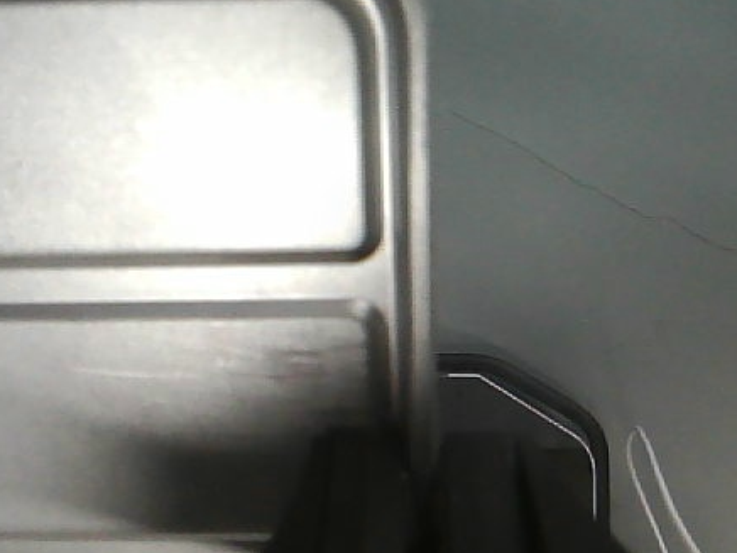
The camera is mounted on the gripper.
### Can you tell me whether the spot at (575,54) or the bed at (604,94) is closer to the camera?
I don't see the bed anywhere in the frame.

### Give me the direct distance from the spot at (611,78) to the spot at (134,240). Report lengths in millimetres.
Around 871 millimeters, point to point.

### Can you see the tray?
yes

